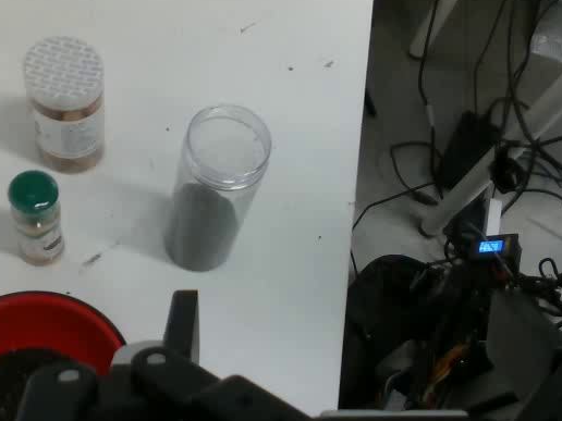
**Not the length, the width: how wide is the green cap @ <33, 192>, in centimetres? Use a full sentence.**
For the green cap @ <33, 192>, the width is 4 centimetres.

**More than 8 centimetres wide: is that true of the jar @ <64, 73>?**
No.

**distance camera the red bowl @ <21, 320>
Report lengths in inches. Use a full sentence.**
The camera is separated from the red bowl @ <21, 320> by 21 inches.

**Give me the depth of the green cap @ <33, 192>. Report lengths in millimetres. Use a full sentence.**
From the viewpoint of this photo, the green cap @ <33, 192> is 506 millimetres away.

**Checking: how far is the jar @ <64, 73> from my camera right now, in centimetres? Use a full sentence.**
The jar @ <64, 73> appears at a camera distance of 54 centimetres.

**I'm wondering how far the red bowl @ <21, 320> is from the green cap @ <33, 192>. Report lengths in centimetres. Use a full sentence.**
Measured in 3D, the distance from the green cap @ <33, 192> to the red bowl @ <21, 320> is 10 centimetres.

